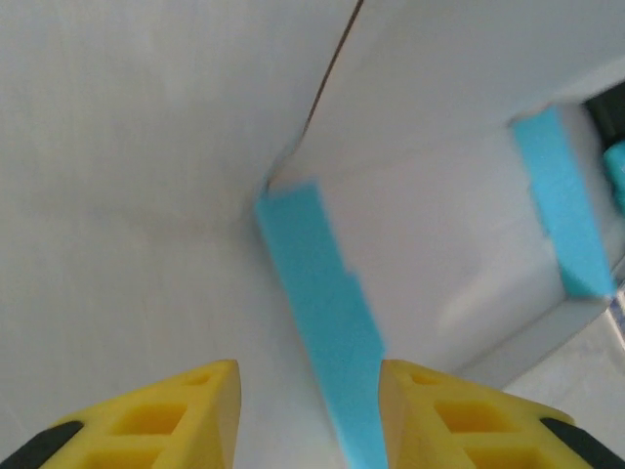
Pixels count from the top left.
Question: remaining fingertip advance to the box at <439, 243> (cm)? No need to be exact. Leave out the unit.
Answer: 14

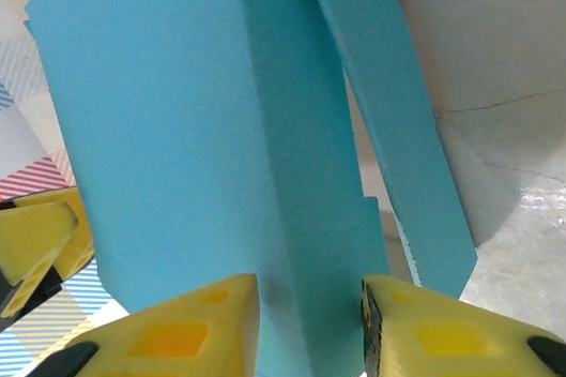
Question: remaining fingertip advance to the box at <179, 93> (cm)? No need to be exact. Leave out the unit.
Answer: 5

